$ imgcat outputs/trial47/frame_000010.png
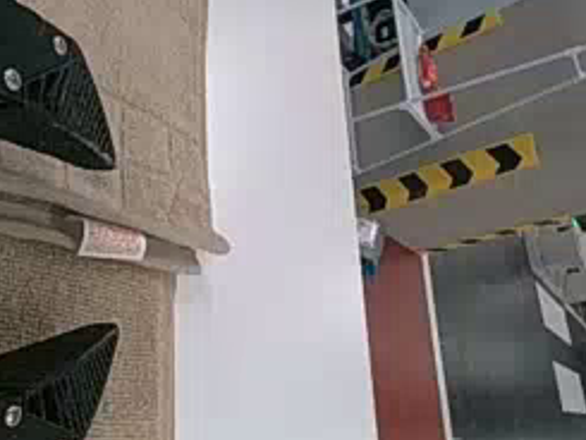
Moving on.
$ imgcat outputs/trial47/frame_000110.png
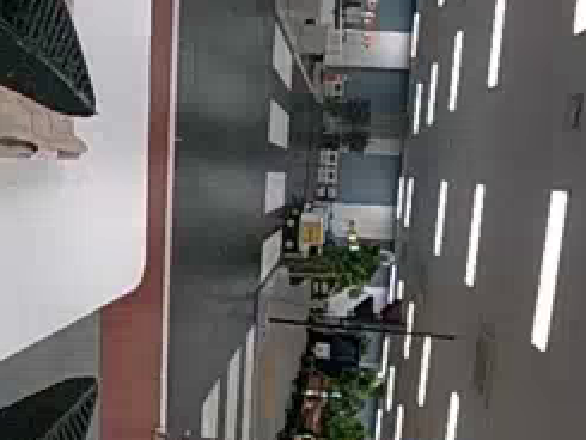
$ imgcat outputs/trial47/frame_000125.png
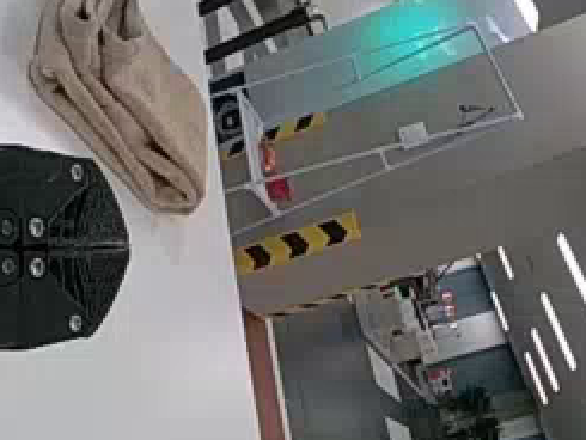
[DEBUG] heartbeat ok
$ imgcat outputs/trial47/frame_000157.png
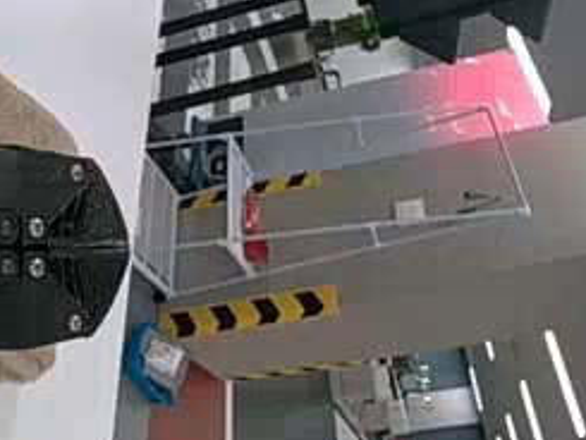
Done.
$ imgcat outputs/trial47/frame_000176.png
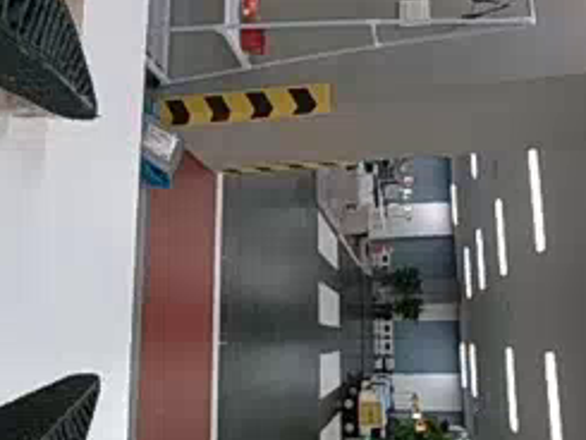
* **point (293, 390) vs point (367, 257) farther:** Point (367, 257)
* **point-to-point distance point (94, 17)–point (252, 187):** 3.55 m
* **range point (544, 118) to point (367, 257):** 11.18 m
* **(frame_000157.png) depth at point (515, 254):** 2.02 m
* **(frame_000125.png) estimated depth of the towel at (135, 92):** 0.45 m
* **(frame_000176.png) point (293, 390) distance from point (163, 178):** 3.34 m
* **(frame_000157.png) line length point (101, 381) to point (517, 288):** 2.01 m
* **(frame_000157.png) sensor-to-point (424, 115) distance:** 2.53 m
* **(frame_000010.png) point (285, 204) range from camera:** 0.38 m
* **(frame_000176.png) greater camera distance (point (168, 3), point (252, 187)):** Point (252, 187)
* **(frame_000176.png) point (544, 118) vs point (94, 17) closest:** Point (94, 17)
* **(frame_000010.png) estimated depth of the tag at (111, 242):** 0.22 m
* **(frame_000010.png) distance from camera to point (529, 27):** 2.09 m
